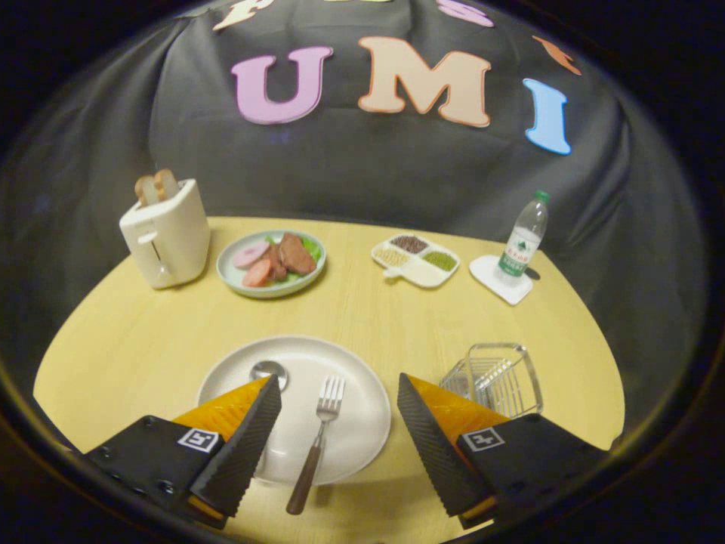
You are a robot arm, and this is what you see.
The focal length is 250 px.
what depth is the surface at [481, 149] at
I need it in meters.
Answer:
Around 0.561m.
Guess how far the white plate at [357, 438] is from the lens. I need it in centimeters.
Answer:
Around 20.9cm.
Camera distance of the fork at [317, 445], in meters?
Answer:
Around 0.199m.
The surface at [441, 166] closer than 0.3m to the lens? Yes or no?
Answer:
No.
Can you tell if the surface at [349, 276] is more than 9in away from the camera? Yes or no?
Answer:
Yes.
